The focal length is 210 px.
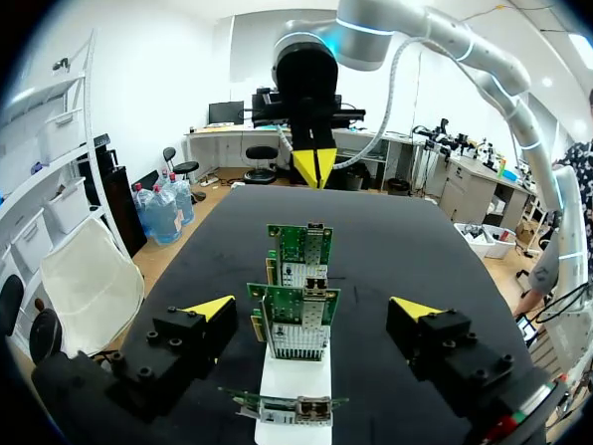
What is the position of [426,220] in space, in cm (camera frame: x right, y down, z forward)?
(36.6, -0.6, 51.1)

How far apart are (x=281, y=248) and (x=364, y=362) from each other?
181mm

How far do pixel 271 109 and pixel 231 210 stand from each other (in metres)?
0.351

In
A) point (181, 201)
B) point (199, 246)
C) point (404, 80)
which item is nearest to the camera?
point (199, 246)

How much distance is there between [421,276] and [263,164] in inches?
112.34

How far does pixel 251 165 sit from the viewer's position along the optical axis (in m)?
3.151

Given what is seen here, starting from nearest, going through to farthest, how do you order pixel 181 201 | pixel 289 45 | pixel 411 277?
pixel 289 45 < pixel 411 277 < pixel 181 201

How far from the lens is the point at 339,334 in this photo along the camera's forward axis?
25.0 cm

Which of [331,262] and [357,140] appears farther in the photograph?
[357,140]

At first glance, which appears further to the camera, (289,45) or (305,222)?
(305,222)

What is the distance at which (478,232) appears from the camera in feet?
4.671

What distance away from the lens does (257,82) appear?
8.250ft

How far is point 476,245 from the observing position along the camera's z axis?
1.294m

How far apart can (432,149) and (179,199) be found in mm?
2666

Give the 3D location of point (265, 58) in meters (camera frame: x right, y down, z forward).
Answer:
(-0.496, -2.342, 2.296)

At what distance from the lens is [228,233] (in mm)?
446

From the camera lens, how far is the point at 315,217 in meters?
0.509

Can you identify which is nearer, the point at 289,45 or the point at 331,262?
the point at 289,45

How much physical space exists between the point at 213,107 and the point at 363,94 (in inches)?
87.04

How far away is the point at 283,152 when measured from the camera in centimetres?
282.7

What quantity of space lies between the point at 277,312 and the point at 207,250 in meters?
0.295

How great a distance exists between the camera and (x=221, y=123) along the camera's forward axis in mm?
2756

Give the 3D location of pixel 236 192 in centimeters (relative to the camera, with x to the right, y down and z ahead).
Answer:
(-18.7, -9.2, 62.6)
